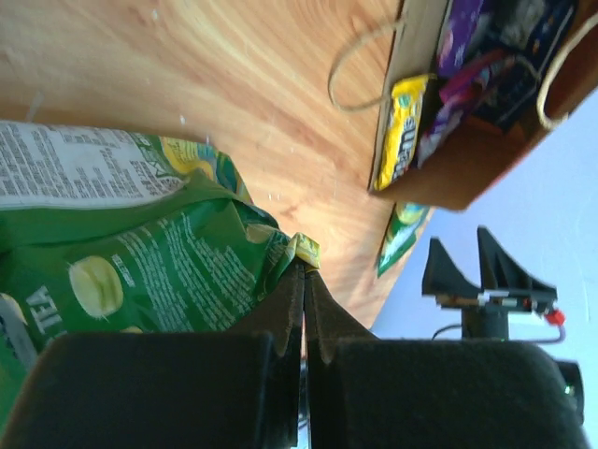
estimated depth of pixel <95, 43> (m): 0.147
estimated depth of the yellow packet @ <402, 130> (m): 0.380
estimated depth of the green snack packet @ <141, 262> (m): 0.128
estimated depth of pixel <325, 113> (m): 0.296
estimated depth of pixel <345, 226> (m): 0.434
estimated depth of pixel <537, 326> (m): 0.699
